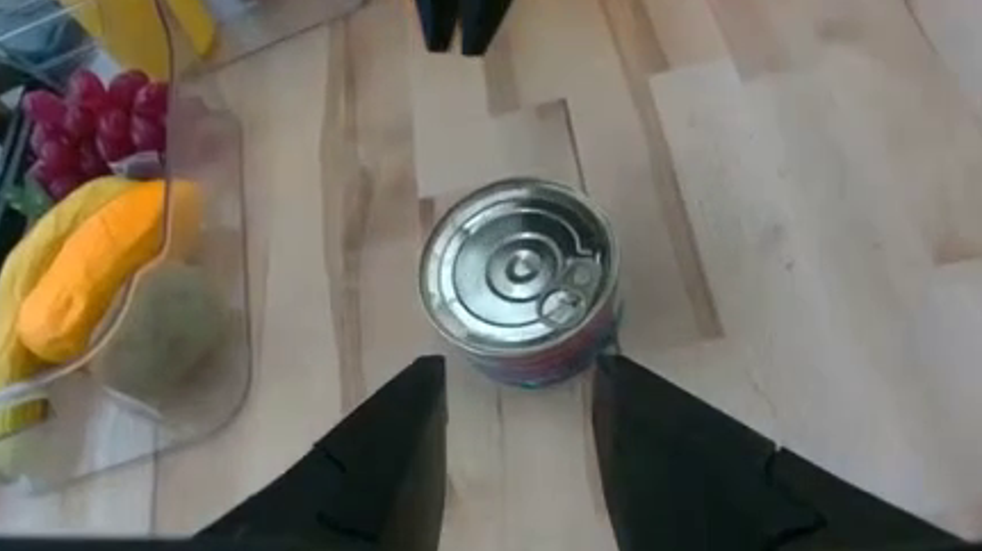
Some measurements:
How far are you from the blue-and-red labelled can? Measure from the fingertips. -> 19.4 cm
